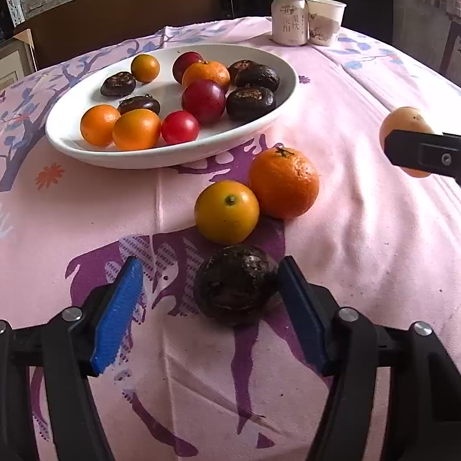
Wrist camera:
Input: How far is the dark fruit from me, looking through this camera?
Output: Roughly 11.6 centimetres.
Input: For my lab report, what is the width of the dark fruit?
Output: Roughly 4.1 centimetres.
